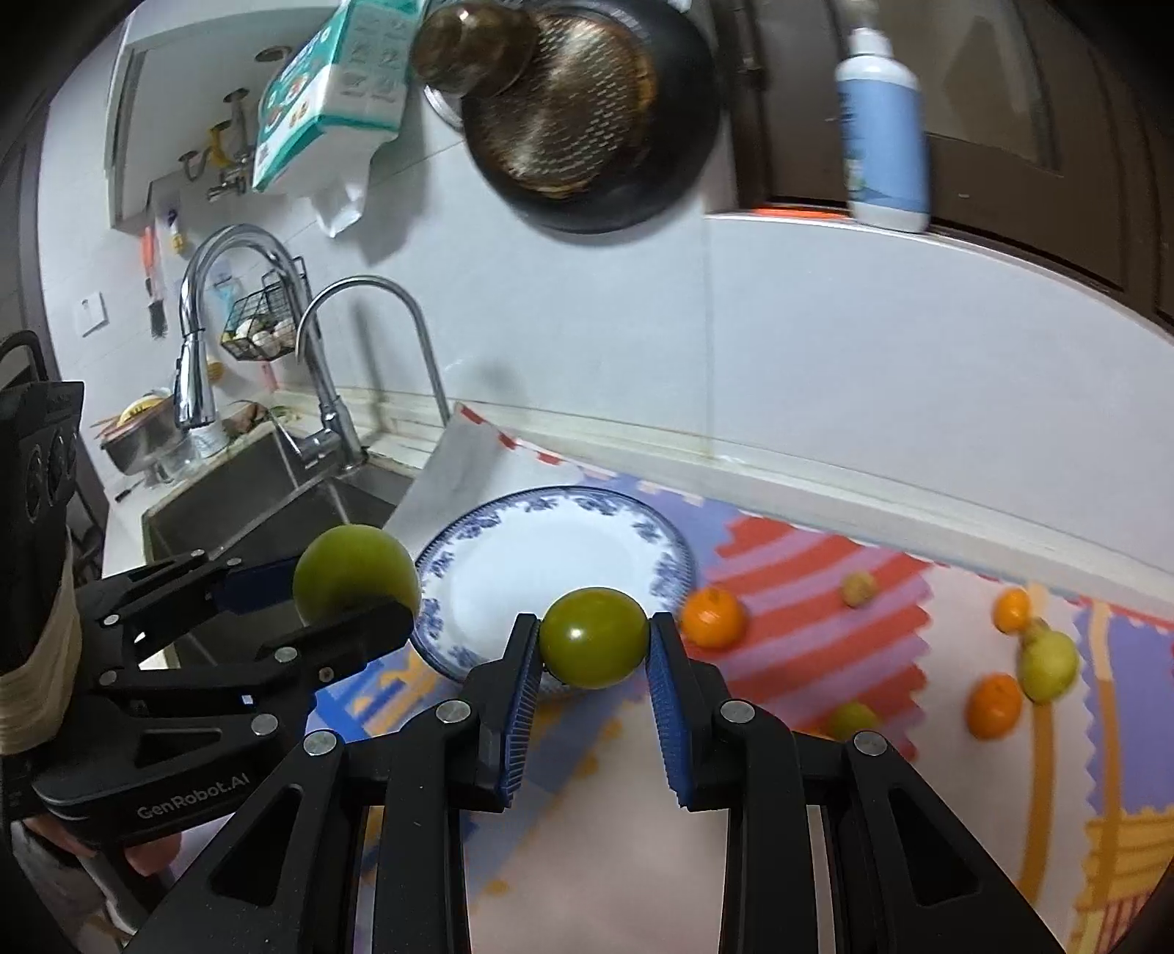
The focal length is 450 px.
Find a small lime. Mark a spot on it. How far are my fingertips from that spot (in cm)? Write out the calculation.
Where the fingertips would meet: at (597, 629), depth ≈ 12.9 cm
Small lime: at (593, 634), depth ≈ 10.5 cm
Ahead = object depth − fingertip depth = 10.5 − 12.9 = -2.4 cm
Right of the fingertips ≈ -0.1 cm
Down from the fingertips ≈ -0.6 cm
Total distance = √(ahead² + right² + down²) = √((-2.4)² + (-0.1)² + (-0.6)²) = 2.5 cm
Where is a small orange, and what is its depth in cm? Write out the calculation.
Location: (711, 614)
Edges: (712, 586), (712, 649)
Span in the image = 649 − 586 = 63 px
Real span ≈ 3.9 cm
Distance = focal length × real span ÷ span in the image = 450 × 3.9 ÷ 63 = 27.9 cm
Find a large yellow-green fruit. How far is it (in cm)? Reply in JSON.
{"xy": [356, 564], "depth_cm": 14.1}
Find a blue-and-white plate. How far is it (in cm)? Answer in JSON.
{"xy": [527, 548], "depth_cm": 37.6}
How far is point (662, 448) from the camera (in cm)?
40.4
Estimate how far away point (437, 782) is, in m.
0.061
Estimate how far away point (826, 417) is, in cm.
30.7
